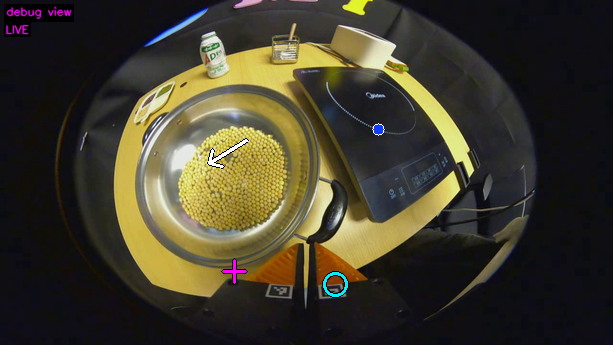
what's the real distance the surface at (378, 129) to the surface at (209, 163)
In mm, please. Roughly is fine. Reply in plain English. 275 millimeters or so.
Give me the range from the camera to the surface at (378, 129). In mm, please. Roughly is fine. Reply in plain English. 214 millimeters, roughly.
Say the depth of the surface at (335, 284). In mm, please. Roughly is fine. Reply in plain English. It's roughly 63 millimeters from the lens.
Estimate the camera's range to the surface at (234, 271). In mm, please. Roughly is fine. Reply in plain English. Looks like 176 millimeters.
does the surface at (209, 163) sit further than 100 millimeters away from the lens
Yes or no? Yes.
